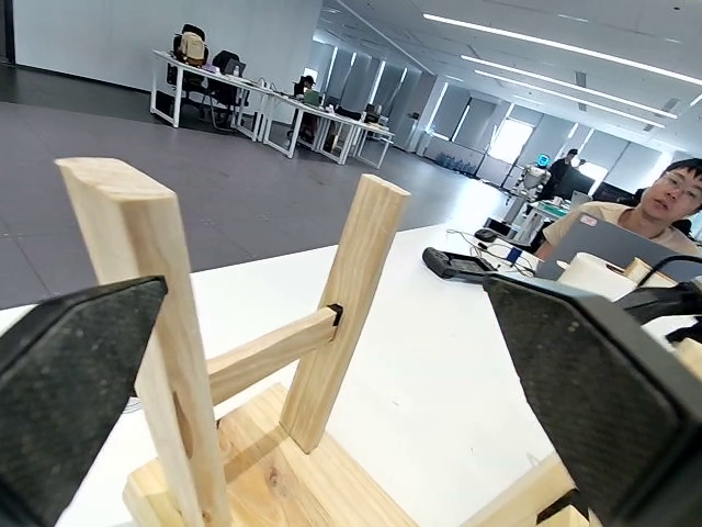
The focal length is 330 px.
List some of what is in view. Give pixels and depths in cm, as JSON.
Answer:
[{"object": "wooden stool", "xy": [328, 328], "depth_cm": 21.9}, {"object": "white bench", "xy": [439, 361], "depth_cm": 49.2}, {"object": "seat board", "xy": [274, 471], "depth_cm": 25.3}, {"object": "crossbar", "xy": [270, 352], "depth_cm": 18.1}]

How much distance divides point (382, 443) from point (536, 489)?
17.3 cm

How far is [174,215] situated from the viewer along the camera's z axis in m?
0.10

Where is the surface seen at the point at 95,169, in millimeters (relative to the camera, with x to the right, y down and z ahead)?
(-77, -33, 103)

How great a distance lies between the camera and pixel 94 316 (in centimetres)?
7.6

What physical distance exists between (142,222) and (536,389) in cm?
11.3

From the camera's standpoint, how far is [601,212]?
3.864ft

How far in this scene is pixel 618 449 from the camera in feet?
0.20

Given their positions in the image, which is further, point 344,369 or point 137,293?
point 344,369

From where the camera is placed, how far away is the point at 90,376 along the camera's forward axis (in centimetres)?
7.4

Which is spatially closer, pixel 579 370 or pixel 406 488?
pixel 579 370

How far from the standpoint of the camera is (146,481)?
202 mm

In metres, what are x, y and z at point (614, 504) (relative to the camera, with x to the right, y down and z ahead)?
(0.051, 0.043, 0.062)

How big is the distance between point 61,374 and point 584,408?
10.5 cm

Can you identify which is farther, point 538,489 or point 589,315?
point 538,489

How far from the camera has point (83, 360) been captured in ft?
0.24

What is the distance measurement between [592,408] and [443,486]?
31.5 cm

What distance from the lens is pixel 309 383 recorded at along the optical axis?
0.25m
